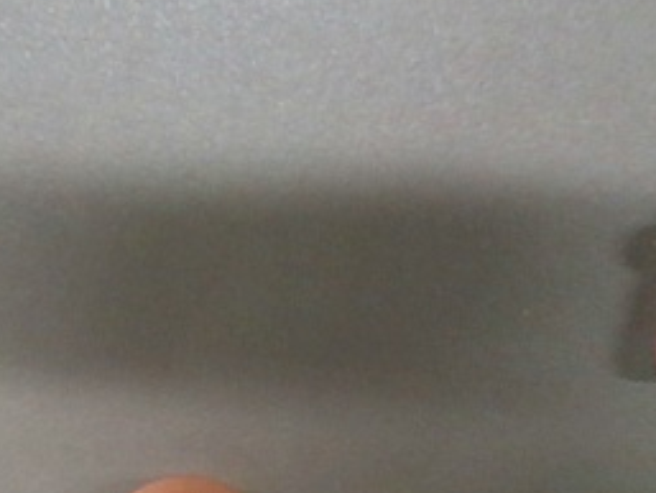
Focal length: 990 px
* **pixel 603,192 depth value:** 15 centimeters
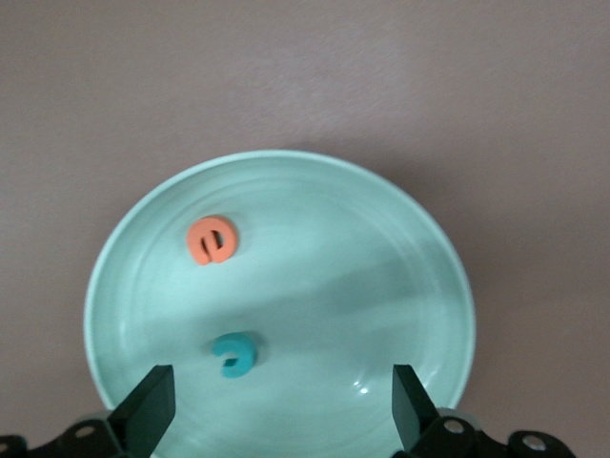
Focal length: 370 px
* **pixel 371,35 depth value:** 18 centimeters
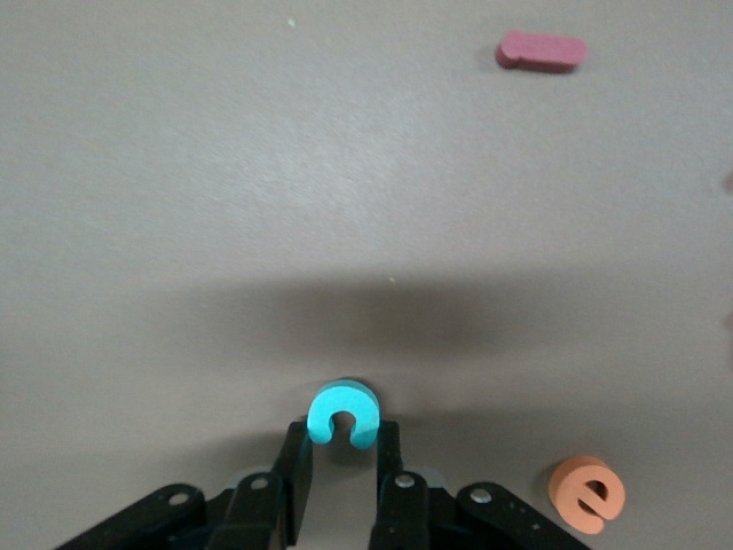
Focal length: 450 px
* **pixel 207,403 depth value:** 16 centimeters
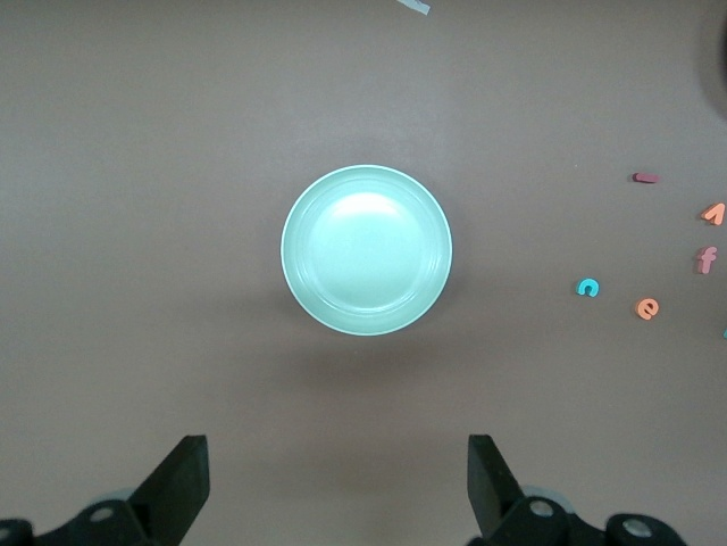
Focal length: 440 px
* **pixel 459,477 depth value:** 58 centimeters
